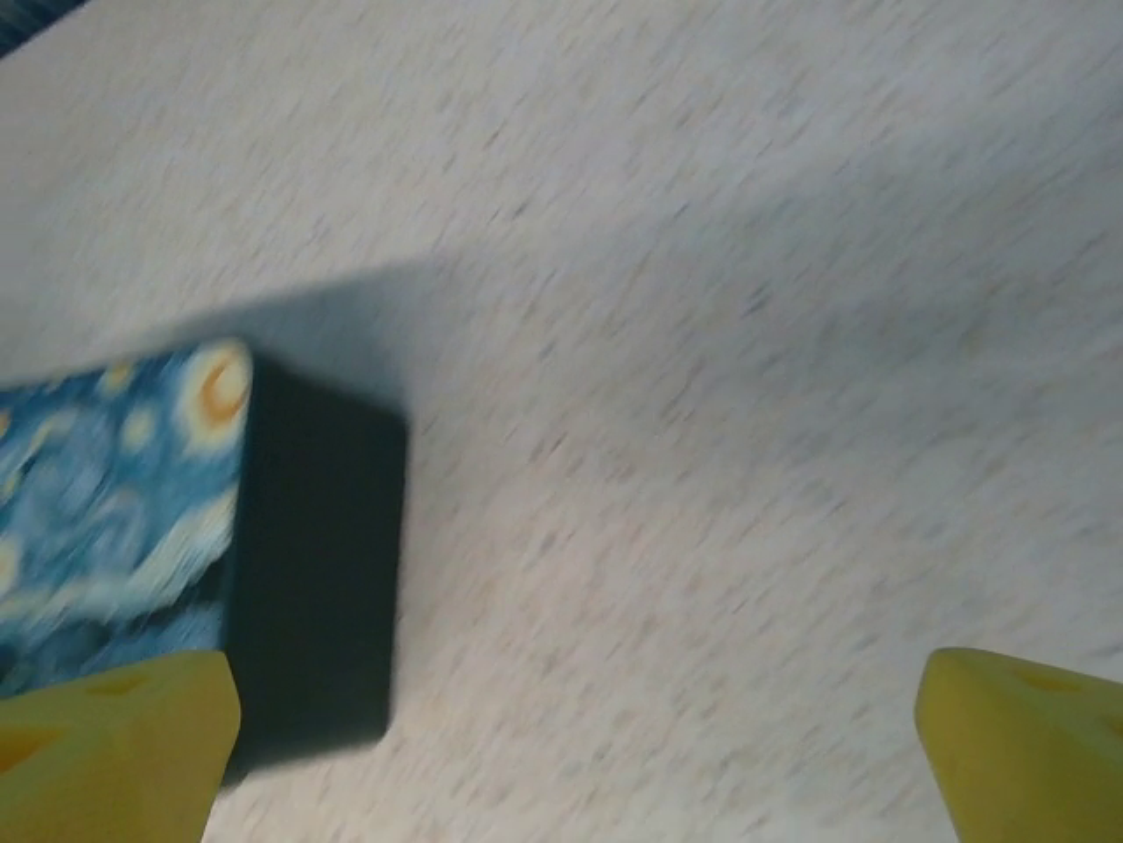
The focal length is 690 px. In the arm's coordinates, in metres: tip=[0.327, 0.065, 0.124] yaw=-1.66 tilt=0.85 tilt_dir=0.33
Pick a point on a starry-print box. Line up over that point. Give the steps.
Starry-print box: pixel (200, 499)
Going straight down, the gripper lands at: (745, 658)
Gap right in the image ~ -0.133 m
Gap up in the image ~ 0.044 m
Image right, in the arm's axes = (cos(yaw), sin(yaw)) = (cos(-1.66), sin(-1.66)) = (-0.089, -0.996)
Image up, in the arm's axes = (-sin(yaw), cos(yaw)) = (0.996, -0.089)
Move = gap right * image right + gap up * image up = -0.133 * (-0.089, -0.996) + 0.044 * (0.996, -0.089) = (0.056, 0.129) m
New position = tip + move = (0.327, 0.065) + (0.056, 0.129) = (0.383, 0.194) m
Distance to move = sqrt(0.056**2 + 0.129**2) = 0.141 m
Lined up to begin with (within 0.02 m)? 0.141 >= 0.02, so no
